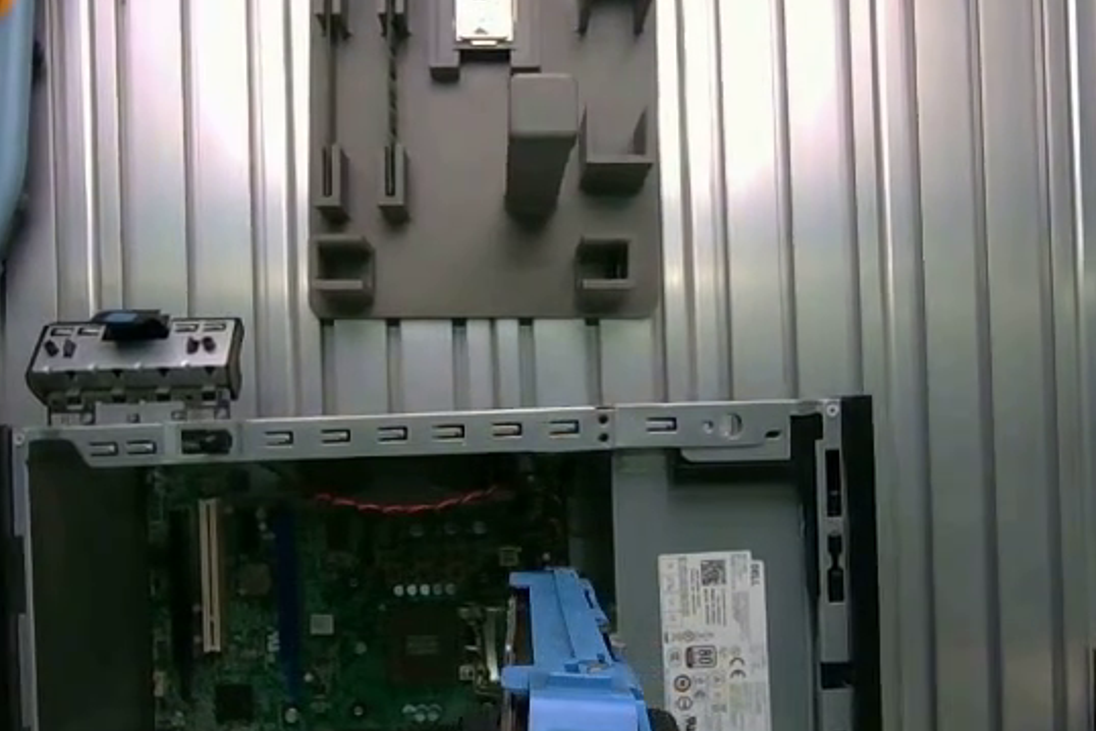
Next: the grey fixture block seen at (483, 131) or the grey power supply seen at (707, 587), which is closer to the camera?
the grey power supply
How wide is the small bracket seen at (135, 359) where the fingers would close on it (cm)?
Looks like 4.2 centimeters.
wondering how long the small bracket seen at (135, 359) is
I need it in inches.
Estimated 3.7 inches.
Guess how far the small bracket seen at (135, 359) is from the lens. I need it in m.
About 0.350 meters from the camera.
